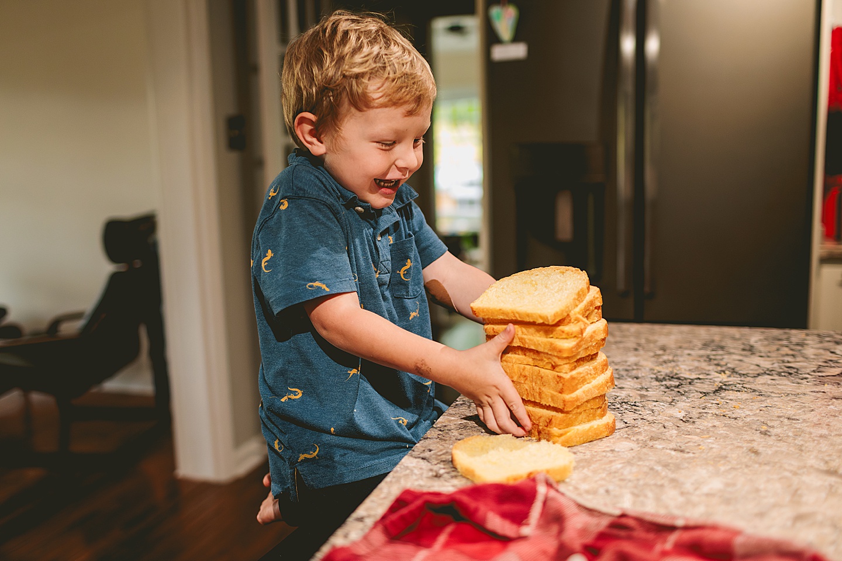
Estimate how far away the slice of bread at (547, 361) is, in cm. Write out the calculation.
Opposite edges: (501, 356), (591, 360)
Real size ~ 12.2 cm
Size in pixels = sqrt((591 - 501)**2 + (360 - 356)**2) = 90 px
Focal length ~ 590 px
Depth = focal length * real size / size in pixels = 590 * 12.2 / 90 = 80.0 cm
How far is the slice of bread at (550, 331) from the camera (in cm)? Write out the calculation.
Opposite edges: (486, 333), (601, 293)
Real size ~ 16.3 cm
Size in pixels = sqrt((601 - 486)**2 + (333 - 293)**2) = 122 px
Depth = focal length * real size / size in pixels = 590 * 16.3 / 122 = 78.8 cm
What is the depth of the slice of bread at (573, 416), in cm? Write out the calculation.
Opposite edges: (528, 415), (606, 410)
Real size ~ 10.3 cm
Size in pixels = sqrt((606 - 528)**2 + (415 - 410)**2) = 78 px
Depth = focal length * real size / size in pixels = 590 * 10.3 / 78 = 77.9 cm
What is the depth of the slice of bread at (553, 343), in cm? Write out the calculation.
Opposite edges: (510, 345), (607, 329)
Real size ~ 13.2 cm
Size in pixels = sqrt((607 - 510)**2 + (345 - 329)**2) = 98 px
Depth = focal length * real size / size in pixels = 590 * 13.2 / 98 = 79.5 cm
